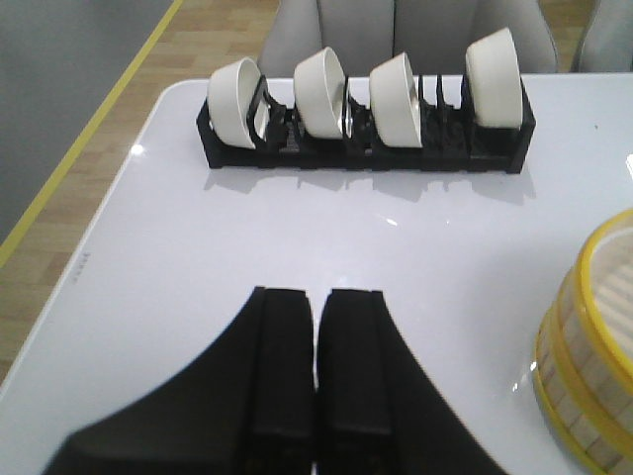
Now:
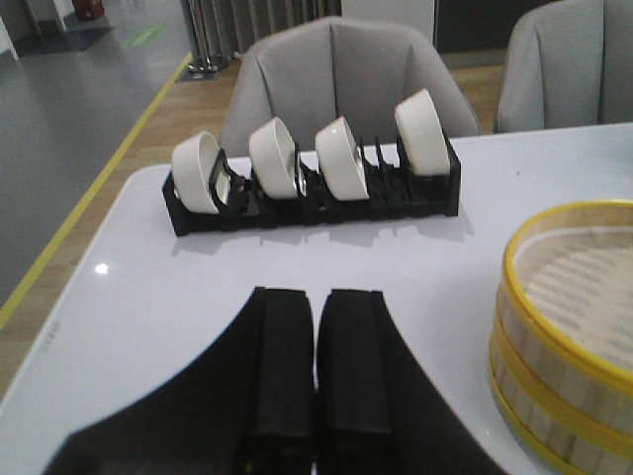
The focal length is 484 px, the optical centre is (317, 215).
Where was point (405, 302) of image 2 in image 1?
[449, 272]
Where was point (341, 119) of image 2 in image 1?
[402, 55]
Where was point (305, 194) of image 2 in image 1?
[350, 135]
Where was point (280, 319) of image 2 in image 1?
on the gripper
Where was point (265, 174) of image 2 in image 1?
[308, 110]
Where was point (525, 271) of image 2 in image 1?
[598, 270]
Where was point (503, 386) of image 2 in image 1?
[549, 389]
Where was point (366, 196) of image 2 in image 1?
[419, 145]
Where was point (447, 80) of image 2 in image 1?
[529, 5]
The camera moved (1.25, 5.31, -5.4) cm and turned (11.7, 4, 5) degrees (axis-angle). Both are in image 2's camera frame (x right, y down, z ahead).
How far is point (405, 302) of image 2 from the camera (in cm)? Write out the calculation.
Match in image 1: (449, 272)
Lens distortion: small
Without the rotation = (449, 272) rotated by (-11.7, -4, -5) degrees = (427, 363)
Disparity in y = 363 - 302 = 61 px
Pixels from centre = 363 - 215 = 148 px
Depth = (focal length * move down - pixels from centre * move ahead) / disparity = (484 * 5.31 - 148 * (-5.4)) / 61 = (2570.04 - (-799.2)) / 61 = 3369.24 / 61 = 55.2 cm
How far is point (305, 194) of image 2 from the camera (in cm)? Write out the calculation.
Match in image 1: (350, 135)
Lens distortion: small
Without the rotation = (350, 135) rotated by (-11.7, -4, -5) degrees = (313, 233)
Disparity in y = 233 - 194 = 39 px
Pixels from centre = 233 - 215 = 18 px
Depth = (focal length * move down - pixels from centre * move ahead) / disparity = (484 * 5.31 - 18 * (-5.4)) / 39 = (2570.04 - (-97.2)) / 39 = 2667.24 / 39 = 68.4 cm
